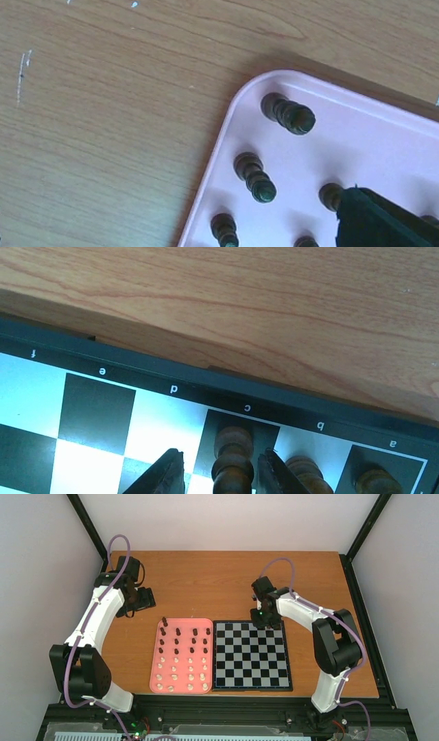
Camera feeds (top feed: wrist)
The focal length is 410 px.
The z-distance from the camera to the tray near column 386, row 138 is 25.6 centimetres.
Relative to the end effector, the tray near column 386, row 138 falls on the right.
